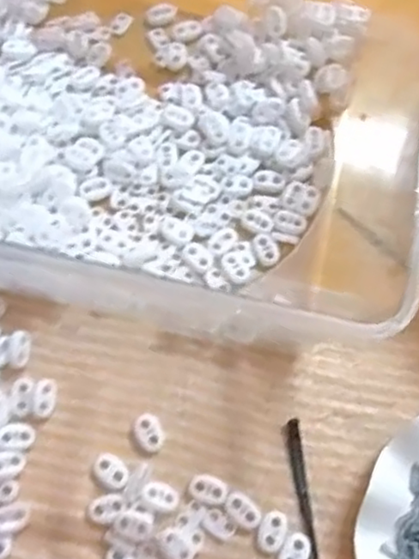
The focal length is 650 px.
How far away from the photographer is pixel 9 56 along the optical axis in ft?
1.477

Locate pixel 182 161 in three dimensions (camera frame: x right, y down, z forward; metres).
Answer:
(-0.019, -0.081, 0.444)

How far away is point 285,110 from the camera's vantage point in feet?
1.471

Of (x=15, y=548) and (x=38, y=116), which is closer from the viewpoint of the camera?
(x=15, y=548)

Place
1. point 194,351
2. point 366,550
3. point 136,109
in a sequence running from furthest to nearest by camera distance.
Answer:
point 136,109 > point 194,351 > point 366,550

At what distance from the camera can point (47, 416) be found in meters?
0.386

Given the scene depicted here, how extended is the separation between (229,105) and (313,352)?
7.16 inches

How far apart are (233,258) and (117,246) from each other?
3.00 inches

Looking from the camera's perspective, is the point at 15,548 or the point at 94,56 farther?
the point at 94,56

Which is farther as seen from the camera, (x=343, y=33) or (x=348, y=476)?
(x=343, y=33)

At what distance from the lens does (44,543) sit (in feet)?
1.203

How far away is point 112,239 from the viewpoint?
425mm

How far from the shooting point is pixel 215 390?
0.397 meters

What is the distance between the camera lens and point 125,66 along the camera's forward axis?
472mm

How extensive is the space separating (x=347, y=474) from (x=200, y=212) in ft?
0.615

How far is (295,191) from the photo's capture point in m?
0.440

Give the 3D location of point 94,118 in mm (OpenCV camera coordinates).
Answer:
(-80, -111, 446)

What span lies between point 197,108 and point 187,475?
0.244 m

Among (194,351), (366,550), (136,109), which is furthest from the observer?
(136,109)

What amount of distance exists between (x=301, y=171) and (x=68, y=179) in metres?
0.157

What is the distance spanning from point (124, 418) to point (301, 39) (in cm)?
29.0

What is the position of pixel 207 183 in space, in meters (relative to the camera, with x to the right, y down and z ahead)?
(-0.002, -0.065, 0.440)

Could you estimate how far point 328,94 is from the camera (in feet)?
1.485
